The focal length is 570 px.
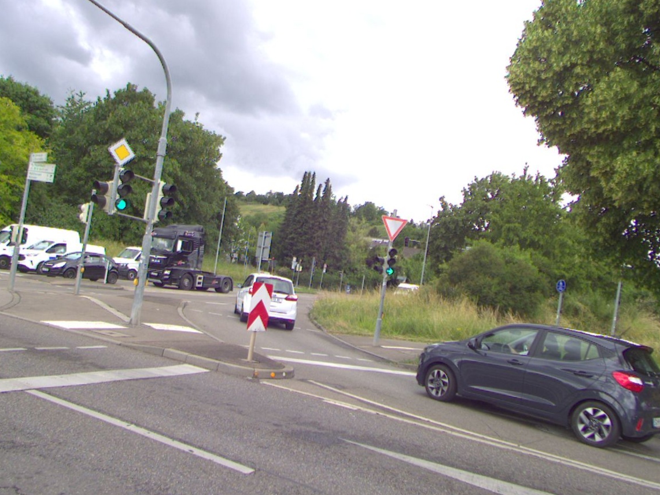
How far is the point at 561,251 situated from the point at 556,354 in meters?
27.7

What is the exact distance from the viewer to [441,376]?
9387 mm

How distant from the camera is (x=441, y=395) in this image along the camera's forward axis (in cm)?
927

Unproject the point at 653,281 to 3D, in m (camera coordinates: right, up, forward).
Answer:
(6.77, -0.72, 12.41)

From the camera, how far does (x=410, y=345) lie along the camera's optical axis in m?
19.1

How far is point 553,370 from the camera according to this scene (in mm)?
8150

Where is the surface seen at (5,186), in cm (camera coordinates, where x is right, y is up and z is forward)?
(-2647, 478, 4528)

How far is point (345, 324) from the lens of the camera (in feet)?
69.9

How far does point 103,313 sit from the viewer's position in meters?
13.7

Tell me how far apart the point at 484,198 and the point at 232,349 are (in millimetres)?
38677

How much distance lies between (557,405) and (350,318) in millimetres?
15553

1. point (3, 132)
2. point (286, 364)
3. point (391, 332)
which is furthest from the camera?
point (3, 132)

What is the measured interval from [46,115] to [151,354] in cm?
6318

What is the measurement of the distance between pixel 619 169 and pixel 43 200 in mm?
50547

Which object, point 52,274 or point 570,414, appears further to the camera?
point 52,274

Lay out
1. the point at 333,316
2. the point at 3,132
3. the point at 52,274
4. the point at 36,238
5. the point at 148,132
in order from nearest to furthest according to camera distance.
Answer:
1. the point at 333,316
2. the point at 52,274
3. the point at 36,238
4. the point at 3,132
5. the point at 148,132

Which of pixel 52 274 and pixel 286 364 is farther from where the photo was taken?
pixel 52 274

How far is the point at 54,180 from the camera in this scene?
1574 centimetres

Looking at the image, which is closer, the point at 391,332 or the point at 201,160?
the point at 391,332

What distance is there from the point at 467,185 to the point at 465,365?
40.7 m

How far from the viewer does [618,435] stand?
7409 mm

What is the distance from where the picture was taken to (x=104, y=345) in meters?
9.20

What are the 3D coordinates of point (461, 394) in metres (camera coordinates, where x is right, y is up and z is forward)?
(2.07, -2.24, 9.08)
